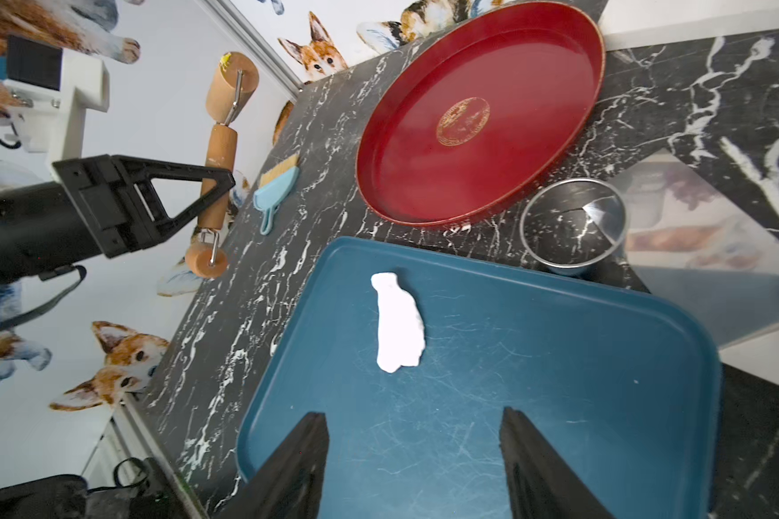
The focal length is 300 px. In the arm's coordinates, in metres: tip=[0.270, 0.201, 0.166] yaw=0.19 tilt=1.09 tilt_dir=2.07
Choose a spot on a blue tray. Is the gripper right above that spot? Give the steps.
Blue tray: pixel (588, 355)
Where the gripper would land: (526, 439)
Offset right in the picture ~ 0.052 m
Offset up in the picture ~ 0.046 m
Picture right, in the arm's axes = (cos(yaw), sin(yaw)) = (cos(0.19), sin(0.19)) = (0.982, 0.189)
Picture up, in the arm's axes = (-sin(yaw), cos(yaw)) = (-0.189, 0.982)
Move = offset right * picture right + offset up * picture up = 0.052 * (0.982, 0.189) + 0.046 * (-0.189, 0.982) = (0.042, 0.055) m
Goal = tip + move = (0.270, 0.201) + (0.042, 0.055) = (0.312, 0.256) m
Length of the move = sqrt(0.042**2 + 0.055**2) = 0.069 m
Lined up (within 0.02 m)? 0.069 >= 0.02, so no
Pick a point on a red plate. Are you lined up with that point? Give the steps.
Red plate: pixel (487, 106)
Where the gripper would land: (526, 439)
Offset right in the picture ~ 0.016 m (as if seen from straight overhead; perspective puts the point's pixel left of the landing spot)
Offset up in the picture ~ 0.327 m
Picture right, in the arm's axes = (cos(yaw), sin(yaw)) = (cos(0.19), sin(0.19)) = (0.982, 0.189)
Picture up, in the arm's axes = (-sin(yaw), cos(yaw)) = (-0.189, 0.982)
Move = offset right * picture right + offset up * picture up = 0.016 * (0.982, 0.189) + 0.327 * (-0.189, 0.982) = (-0.046, 0.324) m
Goal = tip + move = (0.270, 0.201) + (-0.046, 0.324) = (0.224, 0.525) m
Length of the move = sqrt((-0.046)**2 + 0.324**2) = 0.327 m
Lined up (within 0.02 m)? 0.327 >= 0.02, so no
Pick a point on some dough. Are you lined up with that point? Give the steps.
Dough: pixel (401, 325)
Where the gripper would land: (526, 439)
Offset right in the picture ~ -0.096 m
Offset up in the picture ~ 0.088 m
Picture right, in the arm's axes = (cos(yaw), sin(yaw)) = (cos(0.19), sin(0.19)) = (0.982, 0.189)
Picture up, in the arm's axes = (-sin(yaw), cos(yaw)) = (-0.189, 0.982)
Move = offset right * picture right + offset up * picture up = -0.096 * (0.982, 0.189) + 0.088 * (-0.189, 0.982) = (-0.111, 0.068) m
Goal = tip + move = (0.270, 0.201) + (-0.111, 0.068) = (0.159, 0.269) m
Length of the move = sqrt((-0.111)**2 + 0.068**2) = 0.130 m
Lined up (within 0.02 m)? 0.130 >= 0.02, so no
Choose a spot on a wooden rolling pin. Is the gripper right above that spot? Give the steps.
Wooden rolling pin: pixel (236, 77)
Where the gripper would land: (526, 439)
Offset right in the picture ~ -0.161 m
Offset up in the picture ~ 0.258 m
Picture right, in the arm's axes = (cos(yaw), sin(yaw)) = (cos(0.19), sin(0.19)) = (0.982, 0.189)
Picture up, in the arm's axes = (-sin(yaw), cos(yaw)) = (-0.189, 0.982)
Move = offset right * picture right + offset up * picture up = -0.161 * (0.982, 0.189) + 0.258 * (-0.189, 0.982) = (-0.207, 0.223) m
Goal = tip + move = (0.270, 0.201) + (-0.207, 0.223) = (0.063, 0.424) m
Length of the move = sqrt((-0.207)**2 + 0.223**2) = 0.304 m
Lined up (within 0.02 m)? 0.304 >= 0.02, so no
